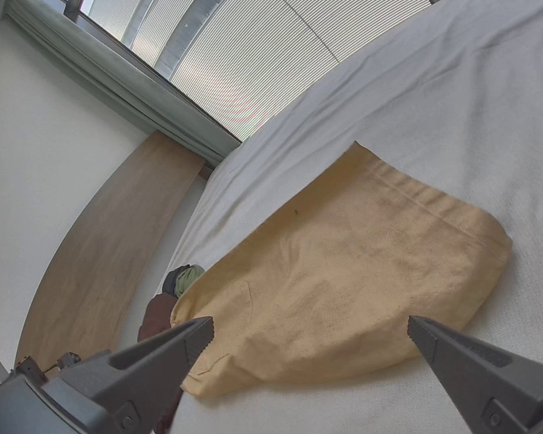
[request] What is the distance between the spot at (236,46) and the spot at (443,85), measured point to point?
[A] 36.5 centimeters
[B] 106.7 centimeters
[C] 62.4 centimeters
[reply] [B] 106.7 centimeters
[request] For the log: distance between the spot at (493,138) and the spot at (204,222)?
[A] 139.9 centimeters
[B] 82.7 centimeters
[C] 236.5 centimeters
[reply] [B] 82.7 centimeters
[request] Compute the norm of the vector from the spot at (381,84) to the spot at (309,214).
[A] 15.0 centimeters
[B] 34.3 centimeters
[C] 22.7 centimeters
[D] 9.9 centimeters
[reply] [B] 34.3 centimeters
